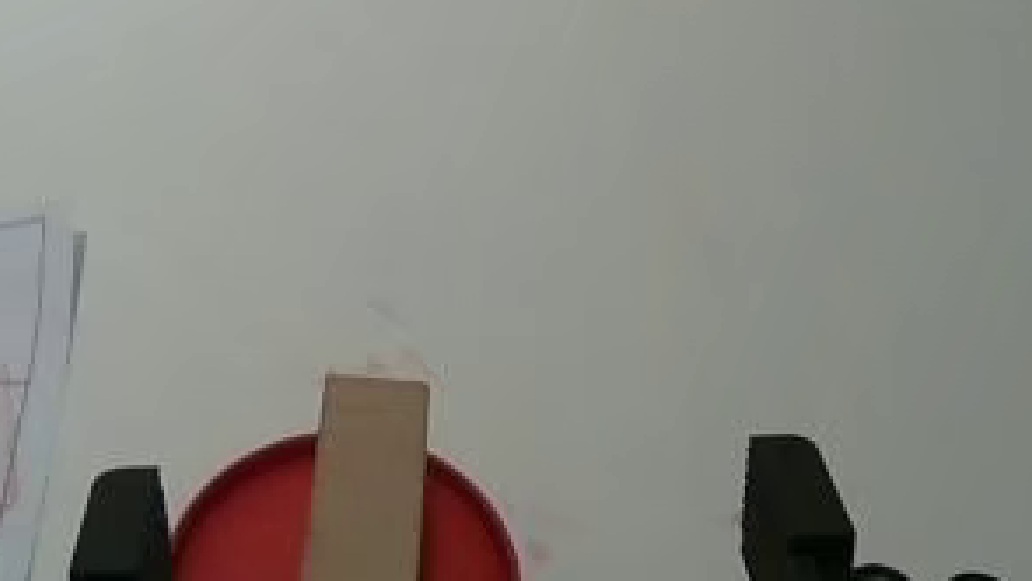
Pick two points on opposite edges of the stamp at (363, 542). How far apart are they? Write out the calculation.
Physical size ≈ 1.8 cm
Endpoints: (310, 538), (422, 547)
Apparent size = sqrt((422 - 310)^2 + (547 - 538)^2) = 112 px
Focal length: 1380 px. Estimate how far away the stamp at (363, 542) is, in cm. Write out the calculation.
Distance = focal length * physical size / apparent size = 1380 * 1.8 / 112 = 22.2 cm
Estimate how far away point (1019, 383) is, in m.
0.29
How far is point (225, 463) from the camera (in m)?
0.27
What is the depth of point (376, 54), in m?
0.36
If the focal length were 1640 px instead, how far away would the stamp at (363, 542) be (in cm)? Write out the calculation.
Distance = focal length * physical size / apparent size = 1640 * 1.8 / 112 = 26.4 cm
